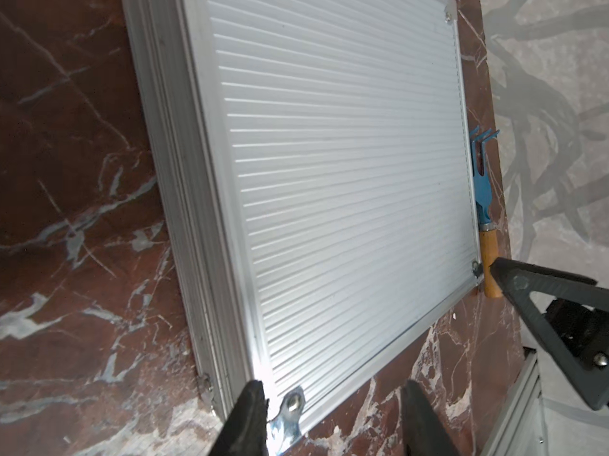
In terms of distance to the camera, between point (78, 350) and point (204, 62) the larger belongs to point (78, 350).
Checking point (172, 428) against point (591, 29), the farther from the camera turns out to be point (591, 29).
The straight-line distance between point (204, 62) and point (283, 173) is 4.5 cm.
